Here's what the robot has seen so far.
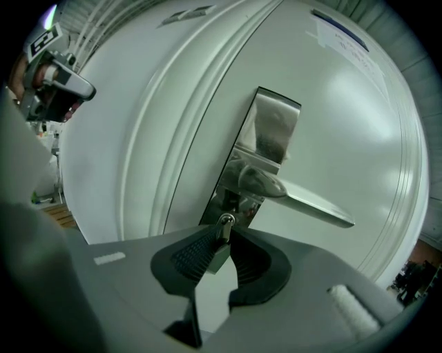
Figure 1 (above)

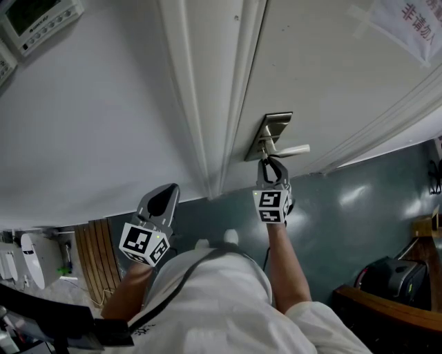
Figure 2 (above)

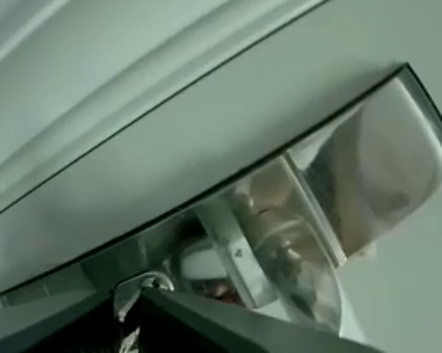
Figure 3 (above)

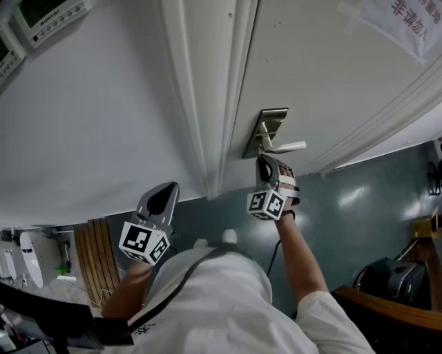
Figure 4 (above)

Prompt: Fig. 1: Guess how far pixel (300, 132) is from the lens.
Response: 11.5 centimetres

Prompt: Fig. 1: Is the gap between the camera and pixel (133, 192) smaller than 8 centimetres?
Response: no

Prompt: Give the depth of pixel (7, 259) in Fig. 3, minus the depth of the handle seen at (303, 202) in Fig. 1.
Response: 2.4 centimetres

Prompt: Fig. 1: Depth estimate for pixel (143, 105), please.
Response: 12.3 centimetres

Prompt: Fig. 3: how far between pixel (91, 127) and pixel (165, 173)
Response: 5.6 centimetres

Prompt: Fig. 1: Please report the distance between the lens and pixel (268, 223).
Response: 13.5 centimetres

